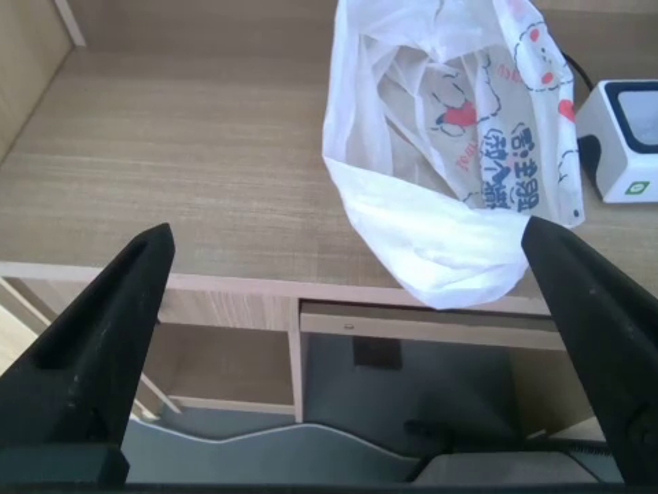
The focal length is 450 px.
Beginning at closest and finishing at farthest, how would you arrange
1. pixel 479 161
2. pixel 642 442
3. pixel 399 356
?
1. pixel 642 442
2. pixel 479 161
3. pixel 399 356

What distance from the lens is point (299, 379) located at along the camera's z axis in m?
0.720

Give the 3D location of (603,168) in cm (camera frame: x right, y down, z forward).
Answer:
(27.0, -7.8, 45.8)

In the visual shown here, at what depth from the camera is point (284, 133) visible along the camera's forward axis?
49.4cm

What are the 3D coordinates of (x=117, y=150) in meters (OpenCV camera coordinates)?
(-0.224, -0.102, 0.465)

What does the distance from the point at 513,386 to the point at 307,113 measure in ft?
2.778

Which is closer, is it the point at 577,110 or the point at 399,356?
the point at 577,110

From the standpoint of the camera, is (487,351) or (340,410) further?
(487,351)

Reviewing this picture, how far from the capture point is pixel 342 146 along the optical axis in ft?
1.205

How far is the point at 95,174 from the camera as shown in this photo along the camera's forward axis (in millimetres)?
444

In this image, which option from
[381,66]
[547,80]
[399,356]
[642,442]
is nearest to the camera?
[642,442]

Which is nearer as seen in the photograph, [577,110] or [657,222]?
[657,222]

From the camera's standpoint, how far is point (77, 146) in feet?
1.525

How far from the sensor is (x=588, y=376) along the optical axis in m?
0.102

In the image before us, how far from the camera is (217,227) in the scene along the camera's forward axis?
41.7 centimetres

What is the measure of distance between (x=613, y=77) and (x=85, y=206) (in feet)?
2.100

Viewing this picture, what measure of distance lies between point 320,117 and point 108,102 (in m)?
0.245

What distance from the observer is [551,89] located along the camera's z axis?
0.425 meters

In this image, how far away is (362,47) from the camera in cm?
49.3

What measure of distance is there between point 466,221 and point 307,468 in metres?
0.784

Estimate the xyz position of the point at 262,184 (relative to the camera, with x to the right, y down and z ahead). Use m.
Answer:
(-0.067, -0.062, 0.450)

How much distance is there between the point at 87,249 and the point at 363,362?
780 millimetres

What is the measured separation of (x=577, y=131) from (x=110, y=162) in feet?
1.619
